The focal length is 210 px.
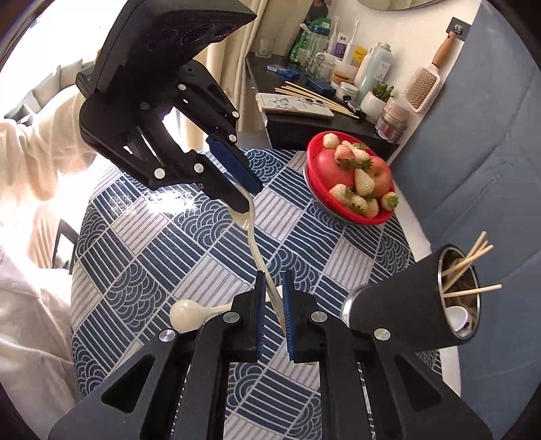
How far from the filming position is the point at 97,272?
21.1 centimetres

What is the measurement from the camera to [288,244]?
0.299 metres

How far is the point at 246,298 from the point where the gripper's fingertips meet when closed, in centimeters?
3.5

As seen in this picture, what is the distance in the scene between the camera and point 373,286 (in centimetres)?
24.5

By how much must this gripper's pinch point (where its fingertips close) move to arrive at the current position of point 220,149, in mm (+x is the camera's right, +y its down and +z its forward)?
(-39, -95, 23)

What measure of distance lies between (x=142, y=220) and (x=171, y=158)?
0.655ft

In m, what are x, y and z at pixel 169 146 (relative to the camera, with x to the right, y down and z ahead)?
(-0.064, -0.050, 0.116)

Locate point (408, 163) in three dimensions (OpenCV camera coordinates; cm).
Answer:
(33.9, -15.0, 41.0)

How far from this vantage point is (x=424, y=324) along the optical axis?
13.1 cm

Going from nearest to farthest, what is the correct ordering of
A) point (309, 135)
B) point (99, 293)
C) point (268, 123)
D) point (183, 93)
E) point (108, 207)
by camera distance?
point (183, 93) → point (99, 293) → point (108, 207) → point (268, 123) → point (309, 135)

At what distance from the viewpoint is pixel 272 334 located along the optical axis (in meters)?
0.230

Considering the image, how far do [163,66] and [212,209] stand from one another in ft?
0.741

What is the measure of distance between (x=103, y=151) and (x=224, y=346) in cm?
12.3

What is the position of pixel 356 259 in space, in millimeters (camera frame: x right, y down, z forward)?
(139, 55, 312)

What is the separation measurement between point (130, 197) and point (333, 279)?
1.119 ft

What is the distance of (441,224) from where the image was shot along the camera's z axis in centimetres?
33.1

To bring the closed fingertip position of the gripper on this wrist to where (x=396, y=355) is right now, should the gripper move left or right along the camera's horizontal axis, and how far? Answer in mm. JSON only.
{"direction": "right", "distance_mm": 44}

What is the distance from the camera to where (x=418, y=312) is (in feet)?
0.457

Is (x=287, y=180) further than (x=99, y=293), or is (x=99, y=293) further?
(x=287, y=180)

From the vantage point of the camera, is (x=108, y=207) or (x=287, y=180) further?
(x=287, y=180)

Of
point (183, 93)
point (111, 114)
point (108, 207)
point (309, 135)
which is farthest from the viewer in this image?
point (309, 135)

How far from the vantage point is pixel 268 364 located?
210 millimetres

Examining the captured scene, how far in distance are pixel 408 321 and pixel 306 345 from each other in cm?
14.9

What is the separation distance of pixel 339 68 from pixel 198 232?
625mm

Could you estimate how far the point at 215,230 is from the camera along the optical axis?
28.6 centimetres

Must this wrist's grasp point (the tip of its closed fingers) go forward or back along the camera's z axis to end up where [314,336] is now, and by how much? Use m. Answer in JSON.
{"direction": "back", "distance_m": 0.056}

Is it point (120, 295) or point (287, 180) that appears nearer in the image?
point (120, 295)
